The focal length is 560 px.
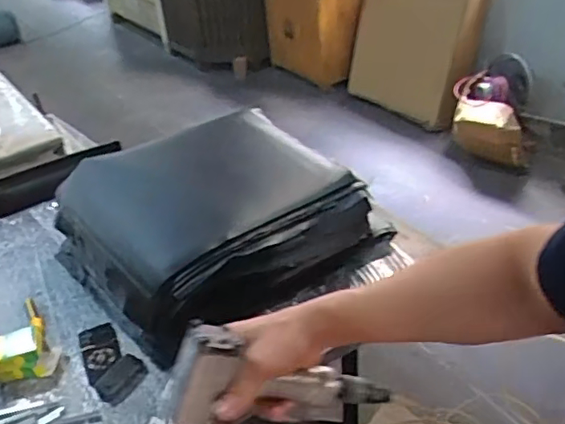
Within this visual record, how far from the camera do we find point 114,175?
147.1 centimetres

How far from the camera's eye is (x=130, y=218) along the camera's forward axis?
1.310m

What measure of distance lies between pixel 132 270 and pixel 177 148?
33.9 cm

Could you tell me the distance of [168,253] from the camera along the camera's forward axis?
1.243m

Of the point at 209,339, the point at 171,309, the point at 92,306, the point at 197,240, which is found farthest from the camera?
the point at 92,306

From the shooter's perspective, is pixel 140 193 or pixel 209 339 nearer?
pixel 209 339

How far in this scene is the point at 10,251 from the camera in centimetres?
161.9

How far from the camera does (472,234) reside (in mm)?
2833

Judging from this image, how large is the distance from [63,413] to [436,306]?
92.4cm

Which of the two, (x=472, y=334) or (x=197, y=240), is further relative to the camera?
(x=197, y=240)

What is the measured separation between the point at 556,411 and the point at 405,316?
156.3 cm

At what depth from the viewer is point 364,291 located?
1.793ft

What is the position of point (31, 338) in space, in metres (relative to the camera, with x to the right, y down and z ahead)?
(-0.541, 0.273, 1.224)

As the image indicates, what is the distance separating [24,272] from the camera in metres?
1.548

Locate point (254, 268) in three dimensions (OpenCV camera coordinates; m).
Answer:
(-0.061, 0.122, 1.216)

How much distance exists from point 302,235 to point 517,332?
774mm

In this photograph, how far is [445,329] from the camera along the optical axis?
0.528m

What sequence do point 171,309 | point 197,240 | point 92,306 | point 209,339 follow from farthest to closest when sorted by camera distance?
point 92,306 → point 197,240 → point 171,309 → point 209,339

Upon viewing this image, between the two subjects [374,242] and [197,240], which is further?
[374,242]

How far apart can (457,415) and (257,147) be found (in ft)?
3.683

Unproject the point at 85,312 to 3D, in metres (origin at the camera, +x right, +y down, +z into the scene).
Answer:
(-0.481, 0.246, 1.382)

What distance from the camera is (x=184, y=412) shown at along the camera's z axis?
1.691ft

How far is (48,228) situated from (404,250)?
1.037m
